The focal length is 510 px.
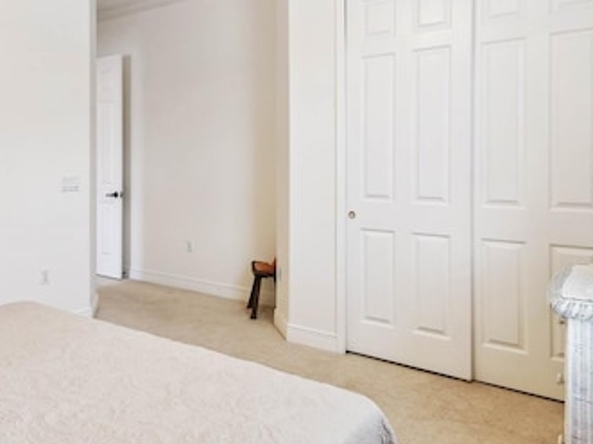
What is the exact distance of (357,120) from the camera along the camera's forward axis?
10.2 feet

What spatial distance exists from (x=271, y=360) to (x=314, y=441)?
201 cm

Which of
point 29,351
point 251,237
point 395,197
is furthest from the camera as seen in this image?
point 251,237

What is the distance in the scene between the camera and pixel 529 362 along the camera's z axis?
113 inches

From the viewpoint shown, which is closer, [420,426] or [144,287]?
[420,426]

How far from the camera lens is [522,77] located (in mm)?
2726

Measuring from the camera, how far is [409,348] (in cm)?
314

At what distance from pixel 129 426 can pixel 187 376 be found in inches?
11.1

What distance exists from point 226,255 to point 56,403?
324 cm

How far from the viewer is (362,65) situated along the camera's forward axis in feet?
10.1

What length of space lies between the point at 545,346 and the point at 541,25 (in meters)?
1.59

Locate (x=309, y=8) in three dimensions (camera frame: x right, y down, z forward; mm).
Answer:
(69, -1368, 3169)

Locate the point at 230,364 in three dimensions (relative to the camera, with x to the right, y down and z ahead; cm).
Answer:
(-20, 41, 151)

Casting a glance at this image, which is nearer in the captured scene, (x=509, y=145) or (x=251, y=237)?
(x=509, y=145)

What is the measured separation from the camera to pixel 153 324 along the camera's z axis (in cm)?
364

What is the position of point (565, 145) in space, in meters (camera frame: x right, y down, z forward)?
(1.27, -0.38, 2.67)

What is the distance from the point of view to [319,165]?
3248mm

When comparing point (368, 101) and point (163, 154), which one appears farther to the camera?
point (163, 154)

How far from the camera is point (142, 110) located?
476cm

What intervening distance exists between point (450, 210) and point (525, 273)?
46cm

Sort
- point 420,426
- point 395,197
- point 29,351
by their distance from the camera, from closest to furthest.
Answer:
point 29,351, point 420,426, point 395,197

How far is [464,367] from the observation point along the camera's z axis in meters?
3.00

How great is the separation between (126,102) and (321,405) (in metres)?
4.29
